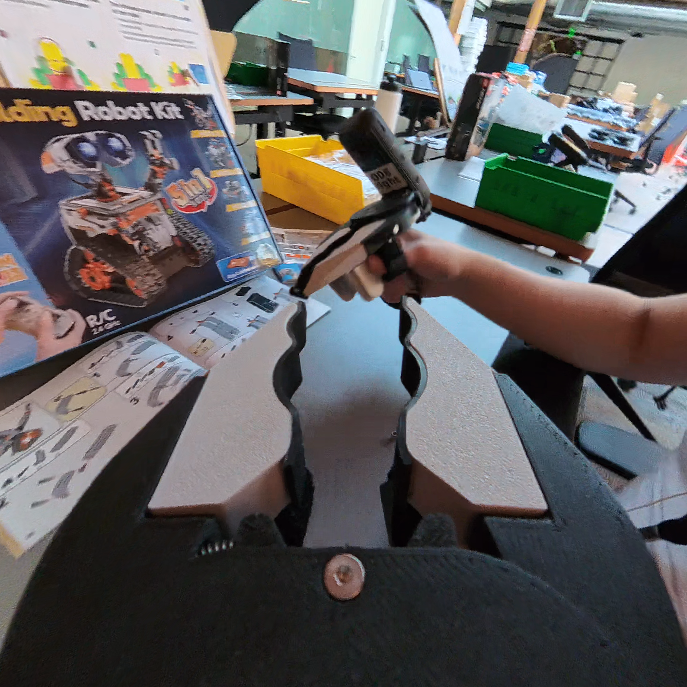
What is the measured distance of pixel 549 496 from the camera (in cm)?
6.4

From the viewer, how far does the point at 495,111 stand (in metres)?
1.33

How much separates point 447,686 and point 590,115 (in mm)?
4433

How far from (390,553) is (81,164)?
428mm

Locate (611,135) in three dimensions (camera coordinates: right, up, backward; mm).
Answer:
(1294, 1007, -1594)

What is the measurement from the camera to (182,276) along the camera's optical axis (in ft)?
1.28

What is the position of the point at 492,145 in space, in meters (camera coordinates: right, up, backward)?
(0.686, 0.911, -1.536)

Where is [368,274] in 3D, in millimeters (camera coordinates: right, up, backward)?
(25, 65, -317)

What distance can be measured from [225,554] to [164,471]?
0.082 ft

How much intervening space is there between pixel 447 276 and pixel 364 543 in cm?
25.5

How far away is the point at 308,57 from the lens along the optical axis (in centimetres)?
295.8

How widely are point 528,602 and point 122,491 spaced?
70 mm

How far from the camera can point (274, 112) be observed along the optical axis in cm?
206.9

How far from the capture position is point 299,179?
70.1 centimetres

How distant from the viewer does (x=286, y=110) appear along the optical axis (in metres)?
2.14

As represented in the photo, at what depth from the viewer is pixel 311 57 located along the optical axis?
117.39 inches

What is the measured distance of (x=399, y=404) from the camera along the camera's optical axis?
1.210ft

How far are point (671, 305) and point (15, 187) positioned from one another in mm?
646
